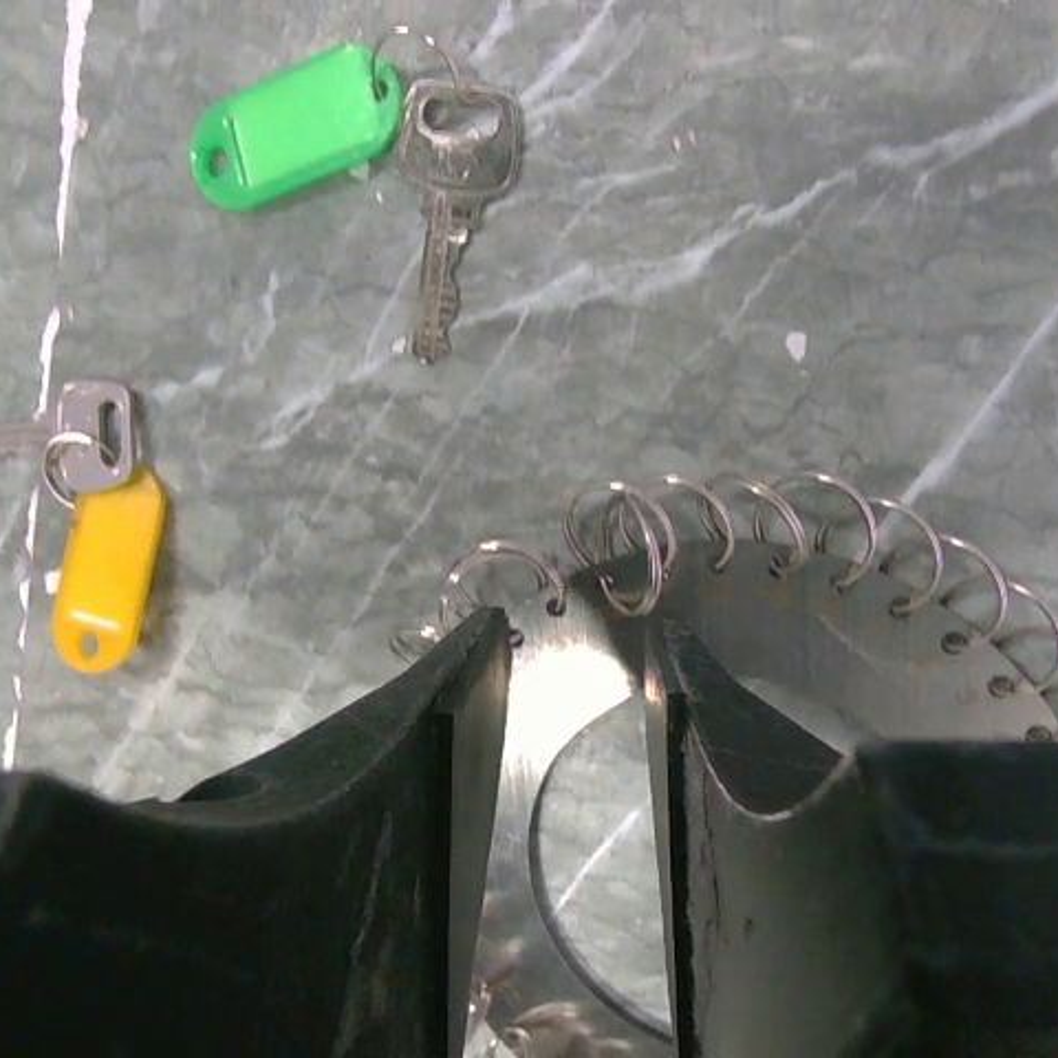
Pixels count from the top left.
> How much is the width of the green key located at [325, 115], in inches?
0.9
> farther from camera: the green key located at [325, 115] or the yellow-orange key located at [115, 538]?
yellow-orange key
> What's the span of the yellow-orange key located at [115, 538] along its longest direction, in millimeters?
43
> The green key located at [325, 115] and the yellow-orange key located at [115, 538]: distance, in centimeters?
10.3
